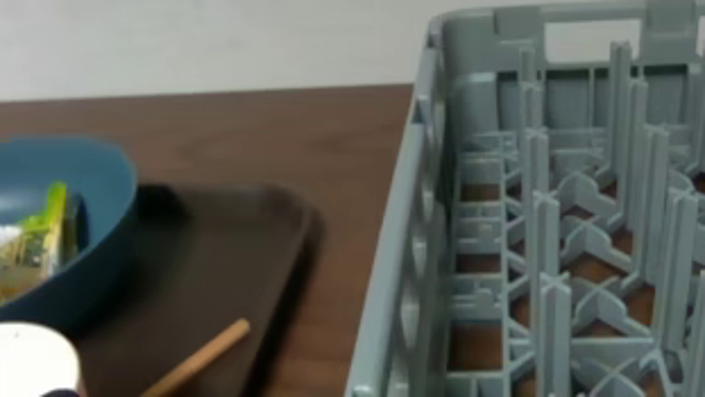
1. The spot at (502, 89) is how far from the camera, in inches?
about 18.6 inches
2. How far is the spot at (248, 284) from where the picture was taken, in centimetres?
about 41.0 centimetres
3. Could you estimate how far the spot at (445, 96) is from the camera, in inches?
about 17.5 inches
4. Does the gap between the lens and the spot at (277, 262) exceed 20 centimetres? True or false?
true
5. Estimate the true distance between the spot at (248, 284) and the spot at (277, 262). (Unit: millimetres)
about 22 millimetres
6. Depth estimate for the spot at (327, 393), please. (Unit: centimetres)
about 33.5 centimetres
